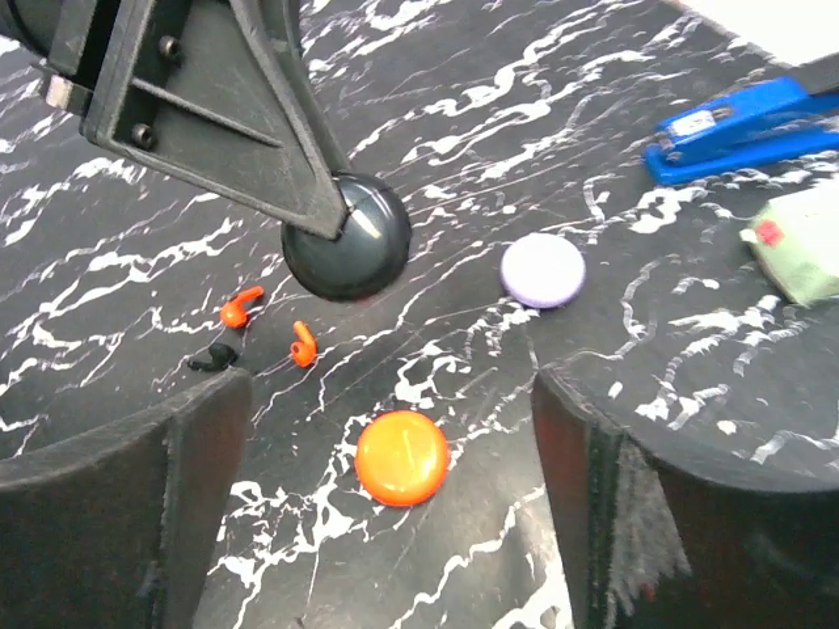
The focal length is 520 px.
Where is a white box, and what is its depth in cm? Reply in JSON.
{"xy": [800, 241], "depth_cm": 28.2}
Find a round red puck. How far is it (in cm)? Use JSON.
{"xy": [403, 456], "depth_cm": 26.5}
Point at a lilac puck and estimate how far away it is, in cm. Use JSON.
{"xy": [544, 271], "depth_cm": 30.9}
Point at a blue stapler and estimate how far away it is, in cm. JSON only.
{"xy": [734, 129], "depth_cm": 32.7}
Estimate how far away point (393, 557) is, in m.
0.263
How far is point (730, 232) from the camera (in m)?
0.331
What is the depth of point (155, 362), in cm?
33.3
